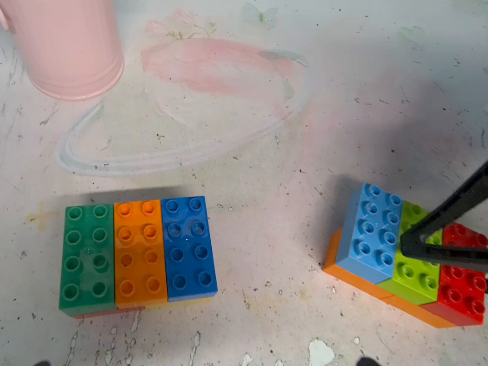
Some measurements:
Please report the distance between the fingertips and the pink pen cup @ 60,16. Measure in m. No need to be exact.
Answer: 0.24m, roughly.
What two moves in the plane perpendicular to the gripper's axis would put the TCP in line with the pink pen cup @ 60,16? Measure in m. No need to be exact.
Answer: Shift 0.11m left and 0.09m up.
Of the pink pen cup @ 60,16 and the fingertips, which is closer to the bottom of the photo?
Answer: The fingertips are nearer the bottom of the photo than the pink pen cup @ 60,16.
